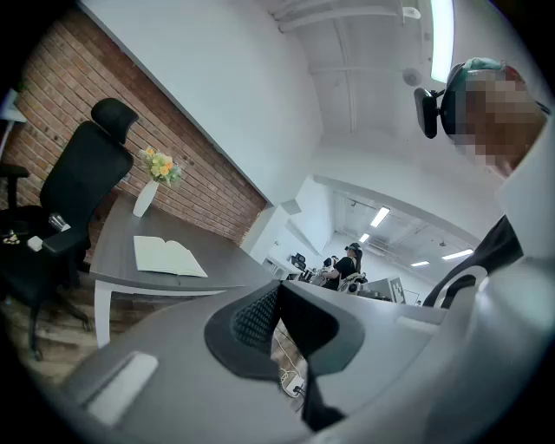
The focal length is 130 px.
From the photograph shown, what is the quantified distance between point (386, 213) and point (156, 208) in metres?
3.929

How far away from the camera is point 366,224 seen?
3727 mm

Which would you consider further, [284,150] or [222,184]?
[284,150]

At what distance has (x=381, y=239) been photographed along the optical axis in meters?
4.094

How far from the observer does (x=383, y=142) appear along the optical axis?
1.403 m

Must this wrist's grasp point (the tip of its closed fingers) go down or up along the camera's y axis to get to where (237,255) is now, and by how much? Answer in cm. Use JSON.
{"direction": "down", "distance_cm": 25.7}

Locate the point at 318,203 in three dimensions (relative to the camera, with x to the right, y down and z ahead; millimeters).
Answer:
(915, -380, 2798)

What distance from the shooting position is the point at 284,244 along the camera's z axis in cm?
275.6

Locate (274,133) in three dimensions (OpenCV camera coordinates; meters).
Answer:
(-0.029, -0.921, 1.224)

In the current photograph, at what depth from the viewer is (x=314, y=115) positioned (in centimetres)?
158.0

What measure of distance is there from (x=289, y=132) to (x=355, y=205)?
9.263 ft

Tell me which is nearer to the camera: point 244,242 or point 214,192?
point 214,192

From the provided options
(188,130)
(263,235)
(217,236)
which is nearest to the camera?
(188,130)

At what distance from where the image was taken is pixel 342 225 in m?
4.752

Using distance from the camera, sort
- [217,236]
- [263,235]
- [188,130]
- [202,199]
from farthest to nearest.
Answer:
[263,235] > [217,236] > [202,199] > [188,130]

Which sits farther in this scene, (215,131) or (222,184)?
(222,184)

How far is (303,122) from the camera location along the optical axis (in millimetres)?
1489

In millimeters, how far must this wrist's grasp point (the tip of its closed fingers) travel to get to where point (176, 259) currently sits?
543

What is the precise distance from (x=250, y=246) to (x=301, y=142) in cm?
158.0

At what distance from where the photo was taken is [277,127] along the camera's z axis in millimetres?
1223

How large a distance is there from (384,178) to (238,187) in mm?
1739

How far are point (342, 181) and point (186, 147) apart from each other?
66.92 inches

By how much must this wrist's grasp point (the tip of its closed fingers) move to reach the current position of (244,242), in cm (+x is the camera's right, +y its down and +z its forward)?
(-46.9, 25.2, 166.1)

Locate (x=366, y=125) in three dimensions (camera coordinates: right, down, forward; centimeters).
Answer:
(136.1, -145.8, 150.2)

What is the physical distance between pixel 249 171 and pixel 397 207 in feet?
5.960

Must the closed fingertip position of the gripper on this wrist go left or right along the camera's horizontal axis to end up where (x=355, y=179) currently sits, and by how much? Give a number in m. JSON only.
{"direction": "right", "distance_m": 0.975}

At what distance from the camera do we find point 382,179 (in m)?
1.311
